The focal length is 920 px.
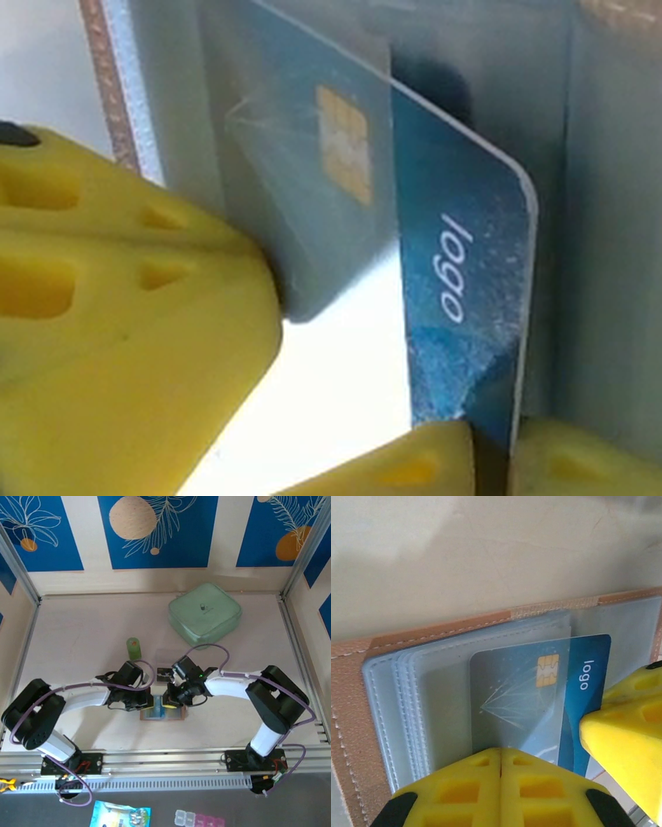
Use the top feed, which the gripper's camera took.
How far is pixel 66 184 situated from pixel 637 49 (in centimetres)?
8.1

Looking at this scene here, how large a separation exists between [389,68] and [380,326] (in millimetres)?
32

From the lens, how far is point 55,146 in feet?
0.436

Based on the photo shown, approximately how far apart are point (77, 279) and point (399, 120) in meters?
0.044

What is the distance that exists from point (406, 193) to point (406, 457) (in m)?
0.026

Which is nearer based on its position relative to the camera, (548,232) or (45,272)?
(548,232)

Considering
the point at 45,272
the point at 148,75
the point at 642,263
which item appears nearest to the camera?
the point at 642,263

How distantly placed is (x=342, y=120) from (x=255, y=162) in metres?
0.024

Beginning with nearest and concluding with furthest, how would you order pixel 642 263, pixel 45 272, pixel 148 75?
1. pixel 642 263
2. pixel 45 272
3. pixel 148 75

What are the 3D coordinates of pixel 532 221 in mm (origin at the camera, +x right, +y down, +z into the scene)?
(17, -2, 78)

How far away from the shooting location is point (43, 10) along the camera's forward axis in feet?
0.530

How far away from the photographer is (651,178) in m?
0.080

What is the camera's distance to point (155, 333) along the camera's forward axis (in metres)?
0.108

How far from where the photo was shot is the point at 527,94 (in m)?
0.083

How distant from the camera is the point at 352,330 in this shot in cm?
11.5

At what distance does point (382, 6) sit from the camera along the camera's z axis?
9.0cm

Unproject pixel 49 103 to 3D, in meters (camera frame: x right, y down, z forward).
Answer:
(-0.052, -0.027, 0.179)

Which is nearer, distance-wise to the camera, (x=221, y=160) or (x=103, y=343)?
(x=103, y=343)

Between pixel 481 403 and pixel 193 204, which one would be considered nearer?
pixel 481 403

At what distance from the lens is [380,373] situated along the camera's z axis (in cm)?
11.4

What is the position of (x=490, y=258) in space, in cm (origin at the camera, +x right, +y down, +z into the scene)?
(1.5, 0.1, 8.5)

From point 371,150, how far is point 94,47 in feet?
0.235

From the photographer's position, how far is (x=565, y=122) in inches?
3.25
